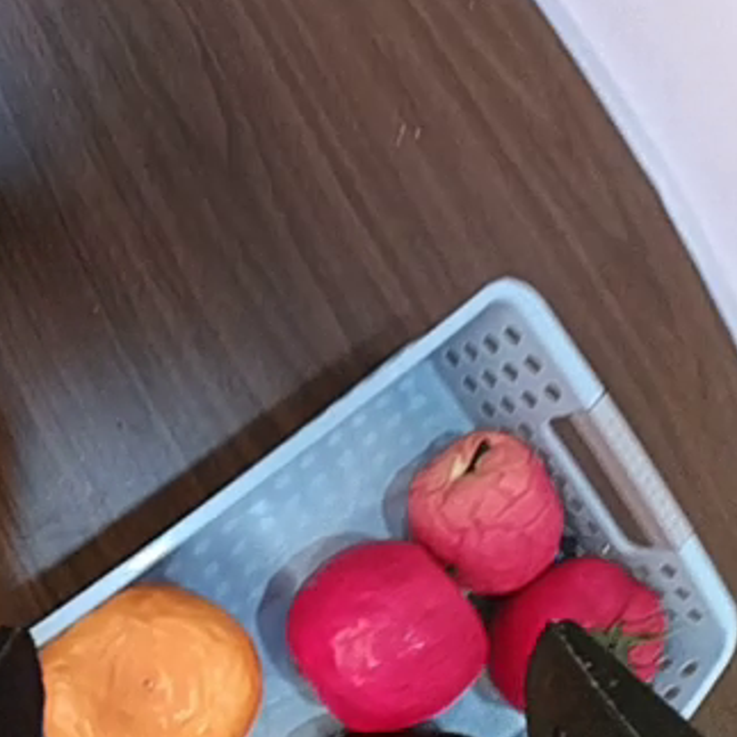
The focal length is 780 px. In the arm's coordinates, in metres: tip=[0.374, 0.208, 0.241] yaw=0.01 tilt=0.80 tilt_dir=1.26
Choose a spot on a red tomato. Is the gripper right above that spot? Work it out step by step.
Red tomato: pixel (487, 514)
Spot straight below the gripper: (127, 577)
Offset right in the image ≈ 0.136 m
Offset up in the image ≈ 0.020 m
Image right, in the arm's axes = (cos(yaw), sin(yaw)) = (cos(0.01), sin(0.01)) = (1.000, 0.010)
Image up, in the arm's axes = (-sin(yaw), cos(yaw)) = (-0.010, 1.000)
Move = offset right × image right + offset up × image up = 0.136 × (1.000, 0.010) + 0.020 × (-0.010, 1.000) = (0.136, 0.021) m
Goal = tip + move = (0.374, 0.208) + (0.136, 0.021) = (0.510, 0.229) m
Length of the move = √(0.136² + 0.021²) = 0.138 m
Lined up (within 0.02 m)? 0.138 ≥ 0.02, so no
